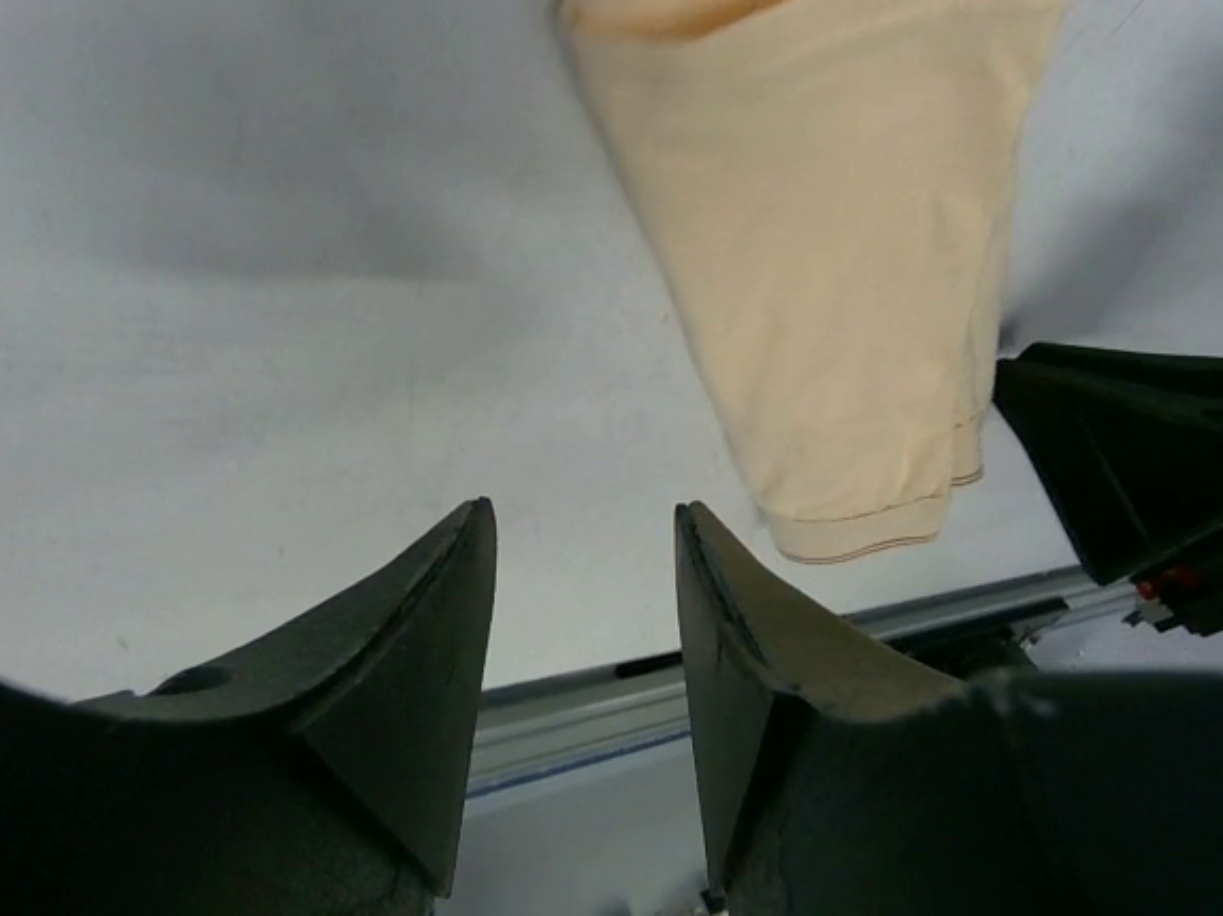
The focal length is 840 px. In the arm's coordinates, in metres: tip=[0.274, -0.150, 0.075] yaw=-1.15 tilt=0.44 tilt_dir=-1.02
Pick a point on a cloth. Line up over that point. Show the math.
Cloth: at (812, 69)
Spot straight below the gripper: (476, 305)
Gap right in the picture ≈ 0.079 m
Gap up in the picture ≈ 0.041 m
Picture right, in the arm's axes = (cos(yaw), sin(yaw)) = (cos(-1.15), sin(-1.15)) = (0.408, -0.913)
Picture up, in the arm's axes = (-sin(yaw), cos(yaw)) = (0.913, 0.408)
Move = gap right × picture right + gap up × picture up = 0.079 × (0.408, -0.913) + 0.041 × (0.913, 0.408) = (0.070, -0.055) m
Target = tip + move = (0.274, -0.150) + (0.070, -0.055) = (0.344, -0.205) m
Length of the move = √(0.070² + (-0.055)²) = 0.089 m
Already lined up (within 0.02 m)? 0.089 ≥ 0.02, so no
